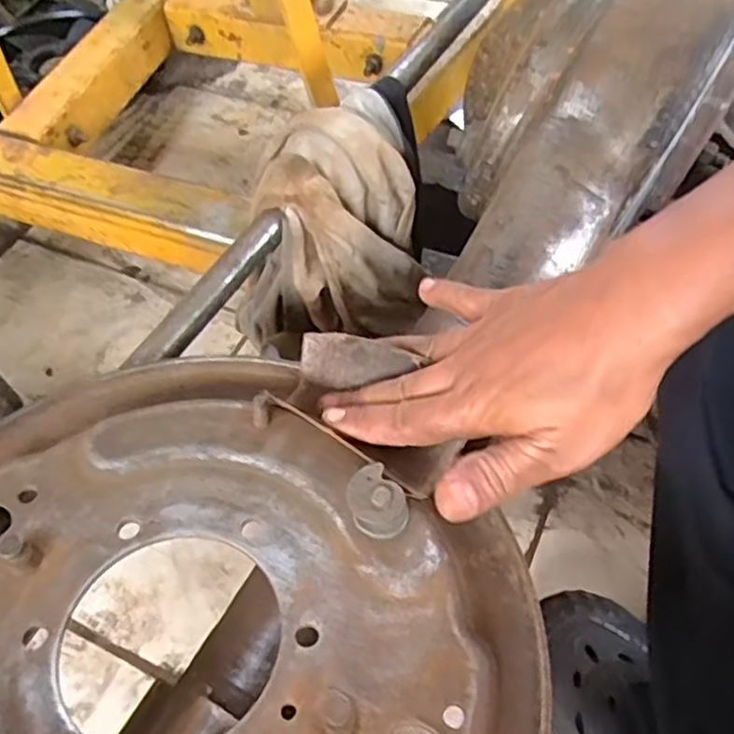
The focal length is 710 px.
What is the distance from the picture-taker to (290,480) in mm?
343

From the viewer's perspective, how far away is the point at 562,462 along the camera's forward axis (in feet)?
0.96

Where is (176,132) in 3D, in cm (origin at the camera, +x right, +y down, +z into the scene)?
(-29.4, -36.2, 108.9)

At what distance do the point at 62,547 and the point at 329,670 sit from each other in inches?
5.29

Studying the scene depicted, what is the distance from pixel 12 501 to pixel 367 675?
0.616 feet

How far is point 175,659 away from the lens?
0.64 m

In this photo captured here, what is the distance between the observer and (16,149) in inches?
32.38

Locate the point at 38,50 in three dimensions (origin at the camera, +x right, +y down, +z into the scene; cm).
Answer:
(-52.9, -50.9, 113.9)

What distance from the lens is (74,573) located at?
31.2 centimetres

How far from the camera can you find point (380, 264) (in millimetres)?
521

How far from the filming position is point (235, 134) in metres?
1.08

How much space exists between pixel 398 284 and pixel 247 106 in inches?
27.89

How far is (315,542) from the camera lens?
32.3 centimetres

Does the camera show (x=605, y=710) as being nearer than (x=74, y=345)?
Yes

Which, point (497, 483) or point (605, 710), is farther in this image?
point (605, 710)

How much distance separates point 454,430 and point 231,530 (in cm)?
11.3

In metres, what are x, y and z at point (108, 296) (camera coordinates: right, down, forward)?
(-0.329, -0.090, 0.901)

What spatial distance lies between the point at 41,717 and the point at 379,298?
0.34 m

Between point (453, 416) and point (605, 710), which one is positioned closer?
point (453, 416)

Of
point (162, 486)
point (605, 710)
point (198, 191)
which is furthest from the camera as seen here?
point (198, 191)

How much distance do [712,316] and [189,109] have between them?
3.330ft

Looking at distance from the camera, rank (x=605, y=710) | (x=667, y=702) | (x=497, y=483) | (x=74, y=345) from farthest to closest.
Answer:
(x=74, y=345), (x=605, y=710), (x=667, y=702), (x=497, y=483)

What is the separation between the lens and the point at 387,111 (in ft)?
1.73
